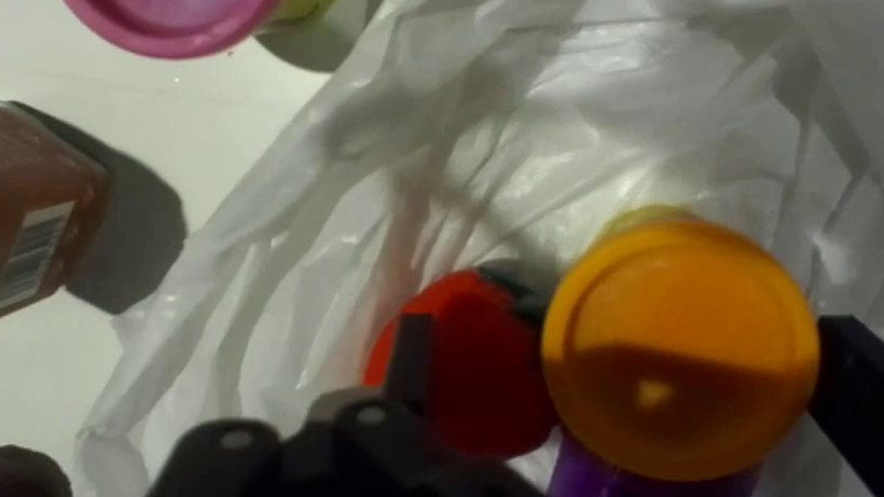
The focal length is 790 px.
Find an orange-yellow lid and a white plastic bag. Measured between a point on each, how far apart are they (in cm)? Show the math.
Orange-yellow lid: pixel (678, 333), depth ~ 15.2 cm
White plastic bag: pixel (817, 42), depth ~ 16.6 cm
Difference across the image ~ 6.8 cm
Depth difference = 16.6 - 15.2 = 1.4 cm
Distance = sqrt(difference across the image**2 + depth difference**2) = sqrt(6.8**2 + 1.4**2) = 6.9 cm
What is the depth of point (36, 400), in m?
0.242
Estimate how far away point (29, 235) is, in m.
0.186
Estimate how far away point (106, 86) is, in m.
0.214
